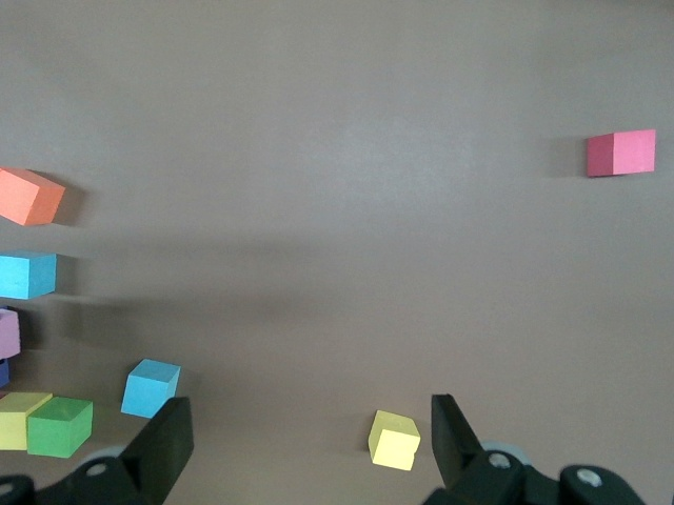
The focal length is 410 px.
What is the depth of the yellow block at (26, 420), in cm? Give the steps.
True size ≈ 8.4 cm
Endpoints: (26, 392), (26, 449)
Size in the image = 449 - 392 = 57 px
Distance from the camera = focal length × true size / size in the image = 410 × 8.4 / 57 = 60.4 cm
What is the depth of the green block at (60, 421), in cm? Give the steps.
True size ≈ 9.0 cm
Endpoints: (60, 397), (60, 457)
Size in the image = 457 - 397 = 60 px
Distance from the camera = focal length × true size / size in the image = 410 × 9.0 / 60 = 61.5 cm
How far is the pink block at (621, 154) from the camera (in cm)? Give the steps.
True size ≈ 5.8 cm
Endpoints: (619, 133), (623, 174)
Size in the image = √((623 - 619)² + (174 - 133)²) = 41 px
Distance from the camera = focal length × true size / size in the image = 410 × 5.8 / 41 = 58.0 cm
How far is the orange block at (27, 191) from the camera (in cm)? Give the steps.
True size ≈ 7.3 cm
Endpoints: (15, 221), (35, 173)
Size in the image = √((35 - 15)² + (221 - 173)²) = 52 px
Distance from the camera = focal length × true size / size in the image = 410 × 7.3 / 52 = 57.6 cm
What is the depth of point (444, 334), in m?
0.665
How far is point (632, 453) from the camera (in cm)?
71.1
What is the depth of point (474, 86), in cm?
61.3
